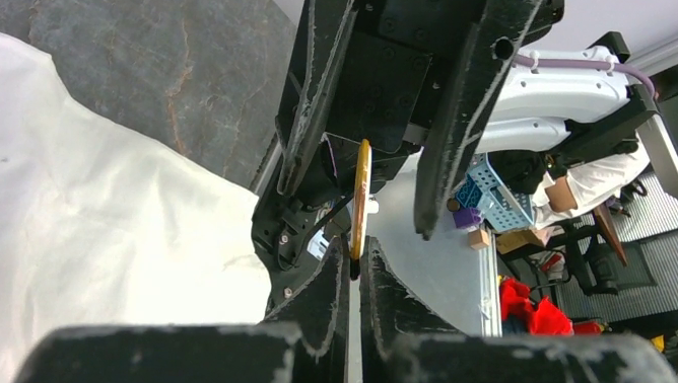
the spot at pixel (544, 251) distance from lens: 3587 mm
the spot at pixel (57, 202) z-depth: 309 mm
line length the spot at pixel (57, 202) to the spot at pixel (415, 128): 252 mm
